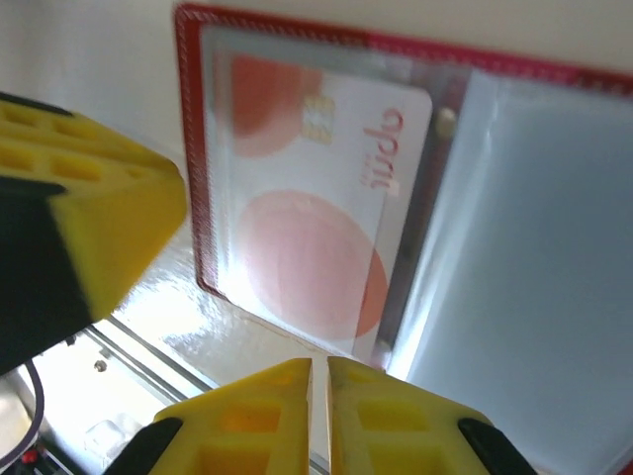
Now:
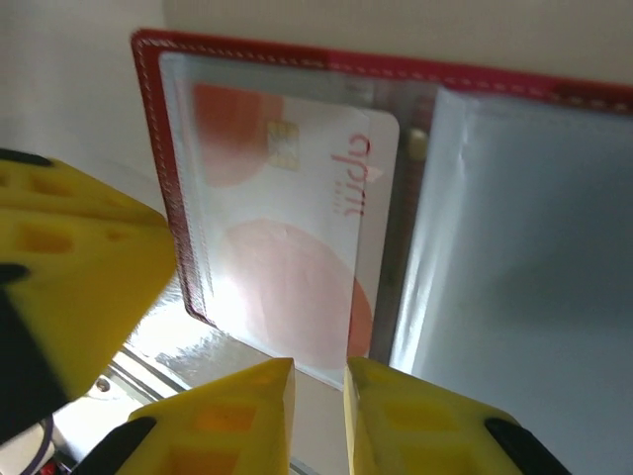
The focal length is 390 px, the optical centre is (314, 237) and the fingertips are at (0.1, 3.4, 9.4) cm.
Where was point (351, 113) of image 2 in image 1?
[388, 88]
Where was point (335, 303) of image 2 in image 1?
[352, 277]
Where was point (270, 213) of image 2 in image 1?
[297, 184]
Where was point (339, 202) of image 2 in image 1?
[367, 174]
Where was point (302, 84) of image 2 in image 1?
[341, 62]
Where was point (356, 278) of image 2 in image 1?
[375, 249]
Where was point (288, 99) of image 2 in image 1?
[327, 74]
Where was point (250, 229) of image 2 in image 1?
[274, 199]
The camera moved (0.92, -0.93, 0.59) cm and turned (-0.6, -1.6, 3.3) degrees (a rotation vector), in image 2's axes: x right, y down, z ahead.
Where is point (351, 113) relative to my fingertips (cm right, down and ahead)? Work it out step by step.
Same point in image 1: (388, 88)
Lens distortion: small
Without the rotation = (388, 88) rotated by (0.6, 1.6, -3.3) degrees = (391, 78)
Disparity in x = 391 − 351 = 40 px
Pixels from centre = 391 − 314 = 77 px
Depth = (focal length × move right − pixels from centre × move ahead) / disparity = (390 × 0.92 − 77 × 0.59) / 40 = (358.8 − 45.43) / 40 = 313.37 / 40 = 7.8 cm
Right of the camera = (x − centre x) × depth / focal length = (351 − 314) × 7.8 / 390 = 0.7 cm
Down from the camera = (y − centre y) × depth / focal length = (113 − 237) × 7.8 / 390 = -2.5 cm
From the fingertips = (right, down, depth) − fingertips = (0.7, -2.5, 7.8) − (0.1, 3.4, 9.4) = (0.6, -5.9, -1.6) cm
Is that point where the fingertips would close? no
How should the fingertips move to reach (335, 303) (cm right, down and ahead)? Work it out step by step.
Same point in image 1: (352, 277)
Lens distortion: small
Without the rotation = (352, 277) rotated by (0.6, 1.6, -3.3) degrees = (365, 270)
Disparity in y = 270 − 303 = -33 px
Pixels from centre = 270 − 237 = 33 px
Depth = (focal length × move down − pixels from centre × move ahead) / disparity = (390 × (-0.93) − 33 × 0.59) / (-33) = (-362.7 − 19.47) / (-33) = -382.17 / (-33) = 11.6 cm
Right of the camera = (x − centre x) × depth / focal length = (335 − 314) × 11.6 / 390 = 0.6 cm
Down from the camera = (y − centre y) × depth / focal length = (303 − 237) × 11.6 / 390 = 2.0 cm
From the fingertips = (right, down, depth) − fingertips = (0.6, 2.0, 11.6) − (0.1, 3.4, 9.4) = (0.5, -1.4, 2.2) cm
Is that point where the fingertips would close? no
